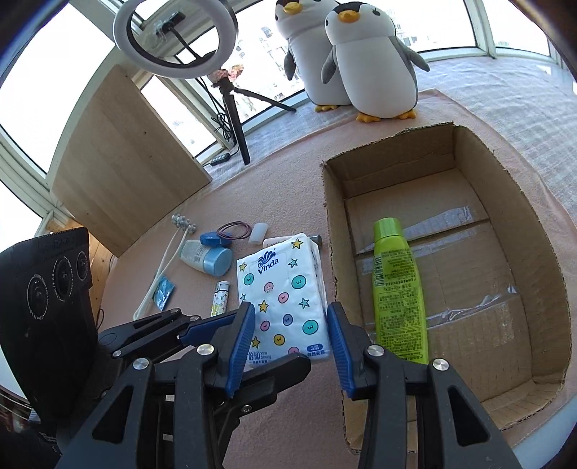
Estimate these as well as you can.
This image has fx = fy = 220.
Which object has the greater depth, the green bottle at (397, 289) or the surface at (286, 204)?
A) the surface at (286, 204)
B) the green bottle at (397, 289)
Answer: A)
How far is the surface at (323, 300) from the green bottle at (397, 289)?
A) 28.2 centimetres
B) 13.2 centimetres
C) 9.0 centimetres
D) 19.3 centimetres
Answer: C)
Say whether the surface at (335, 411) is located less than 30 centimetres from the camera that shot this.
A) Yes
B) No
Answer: A)
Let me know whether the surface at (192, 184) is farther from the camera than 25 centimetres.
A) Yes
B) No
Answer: A)
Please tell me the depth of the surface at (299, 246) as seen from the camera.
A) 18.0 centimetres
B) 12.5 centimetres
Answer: B)
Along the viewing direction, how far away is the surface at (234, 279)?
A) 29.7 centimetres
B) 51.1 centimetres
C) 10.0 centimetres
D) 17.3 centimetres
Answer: A)
